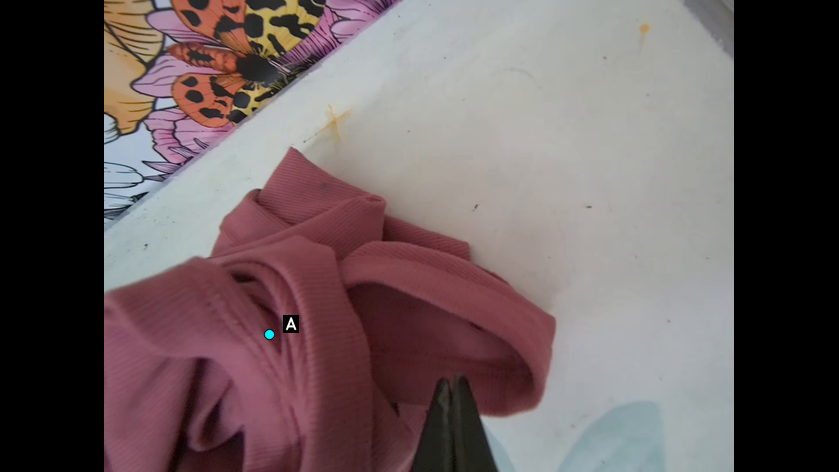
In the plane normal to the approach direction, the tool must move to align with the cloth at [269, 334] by 5.3 cm left and 2.2 cm up.
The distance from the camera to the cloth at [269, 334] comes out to 8.7 cm.
